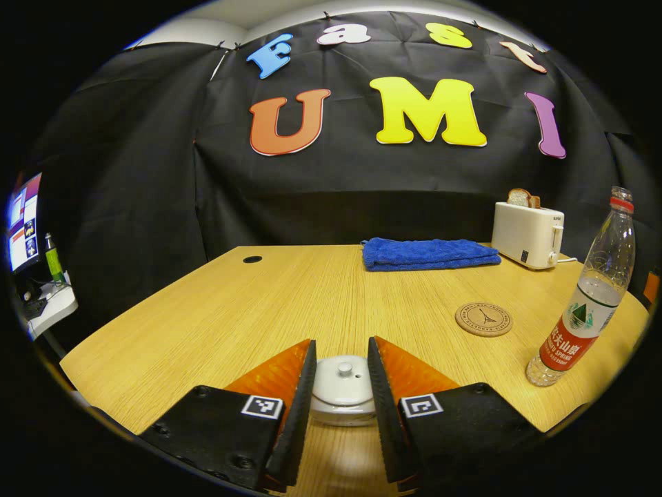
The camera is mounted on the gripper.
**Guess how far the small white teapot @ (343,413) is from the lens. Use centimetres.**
8.3 centimetres

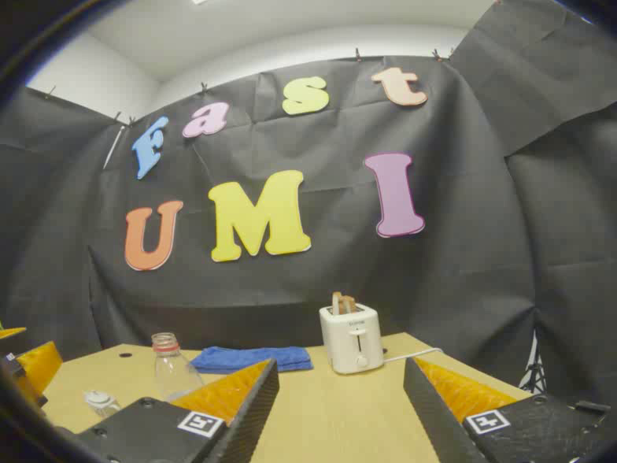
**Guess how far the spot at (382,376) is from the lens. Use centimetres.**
45.7 centimetres

